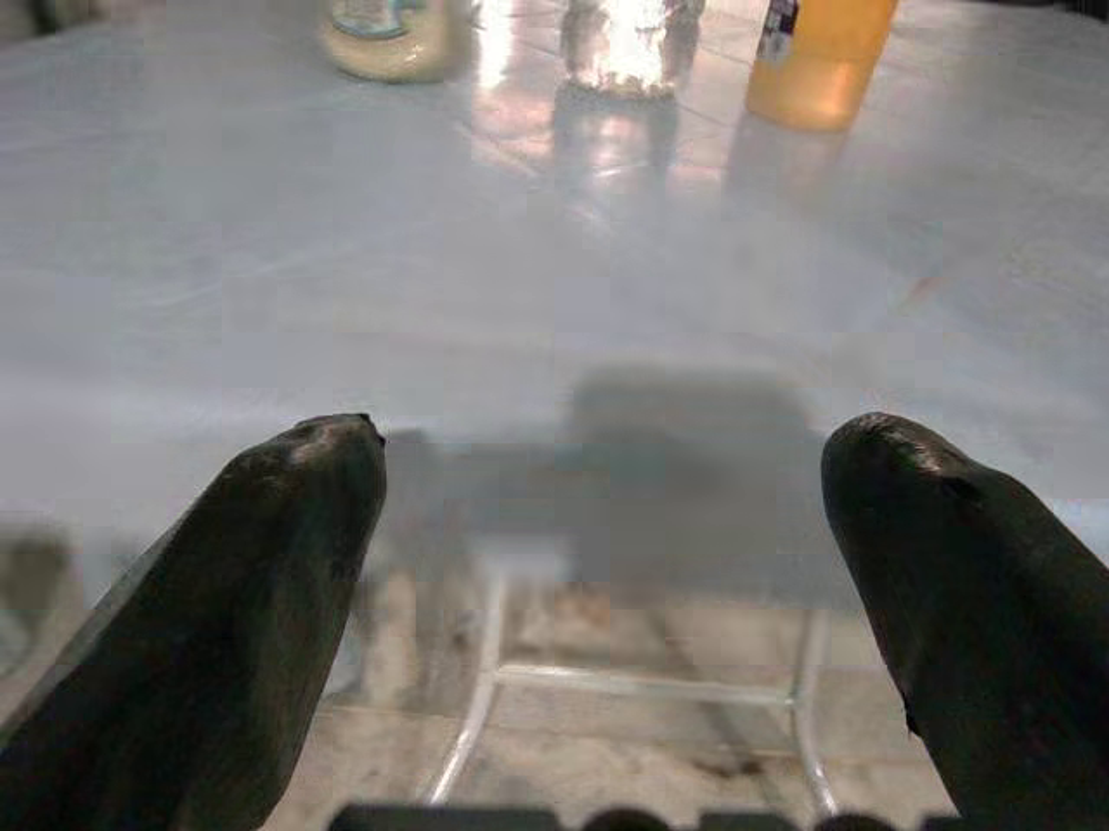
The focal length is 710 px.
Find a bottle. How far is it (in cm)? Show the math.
Pixel: (818, 56)
Edge pixels: (761, 41), (872, 71)
Size in pixels = √((872 − 761)² + (71 − 41)²) = 115 px
Physical size ≈ 4.7 cm
Depth = focal length × physical size ÷ size in pixels = 710 × 4.7 ÷ 115 = 29.0 cm
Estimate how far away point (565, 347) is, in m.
0.162
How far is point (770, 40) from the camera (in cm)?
29.2
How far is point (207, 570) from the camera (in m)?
0.063
